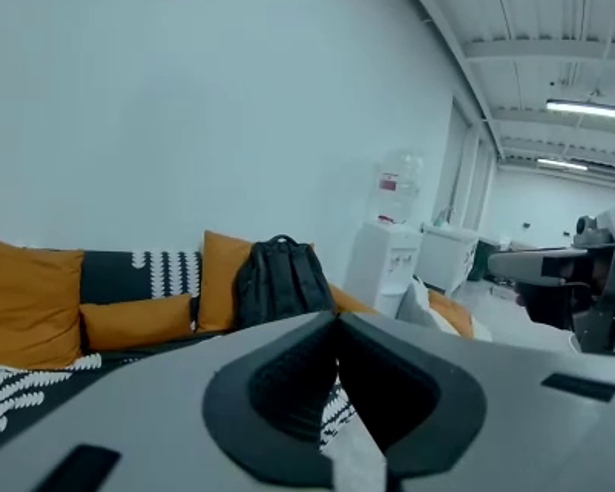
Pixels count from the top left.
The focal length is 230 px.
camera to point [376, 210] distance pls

Around 1.41 meters.

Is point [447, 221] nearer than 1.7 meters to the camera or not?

No.

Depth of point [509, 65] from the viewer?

Around 1.55 meters.

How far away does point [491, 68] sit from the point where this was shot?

Around 1.75 meters.

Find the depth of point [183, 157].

Around 0.79 meters.

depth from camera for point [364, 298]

Around 1.46 meters.

